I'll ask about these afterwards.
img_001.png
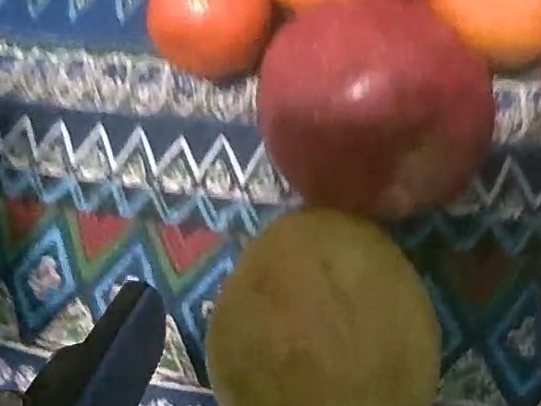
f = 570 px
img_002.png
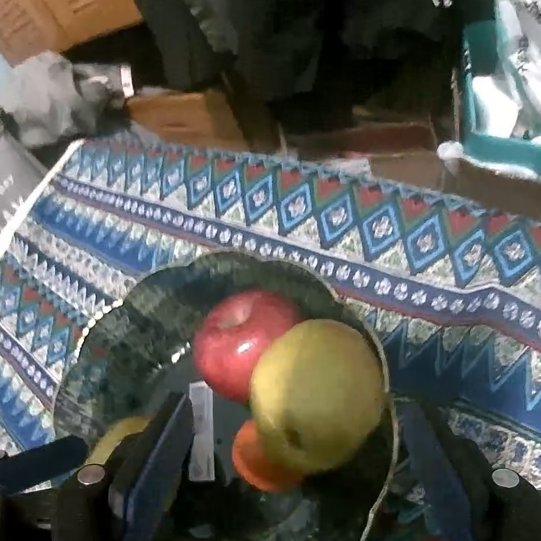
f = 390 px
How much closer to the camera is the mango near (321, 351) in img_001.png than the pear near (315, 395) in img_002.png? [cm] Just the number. 2.2
